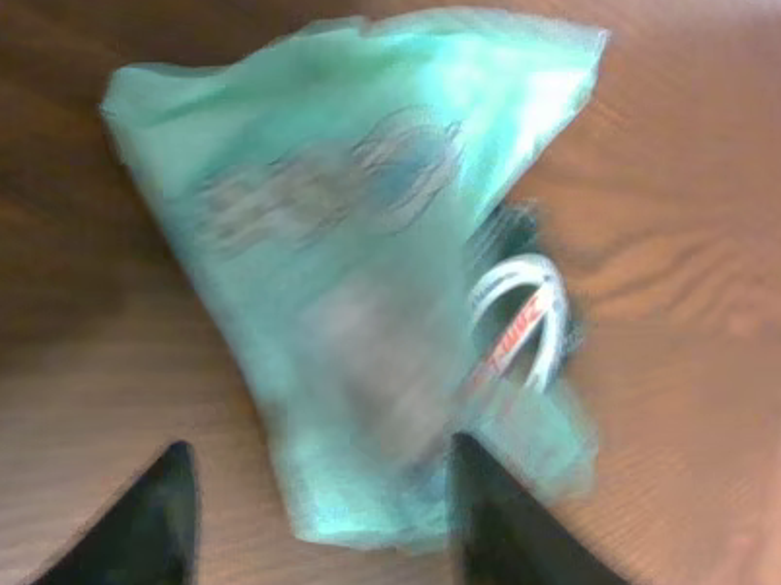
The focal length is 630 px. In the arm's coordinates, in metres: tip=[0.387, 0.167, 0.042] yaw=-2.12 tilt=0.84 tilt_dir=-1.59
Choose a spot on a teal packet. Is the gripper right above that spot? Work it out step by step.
Teal packet: pixel (325, 158)
Where the gripper would land: (149, 423)
Offset right in the picture ≈ 0.025 m
Offset up in the picture ≈ 0.054 m
Picture right, in the arm's axes = (cos(yaw), sin(yaw)) = (cos(-2.12), sin(-2.12)) = (-0.522, -0.853)
Picture up, in the arm's axes = (-sin(yaw), cos(yaw)) = (0.853, -0.522)
Move = offset right × picture right + offset up × picture up = 0.025 × (-0.522, -0.853) + 0.054 × (0.853, -0.522) = (0.033, -0.050) m
Target = tip + move = (0.387, 0.167) + (0.033, -0.050) = (0.420, 0.117) m
Distance to move = √(0.033² + (-0.050)²) = 0.060 m
Lined up (within 0.02 m)? 0.060 ≥ 0.02, so no
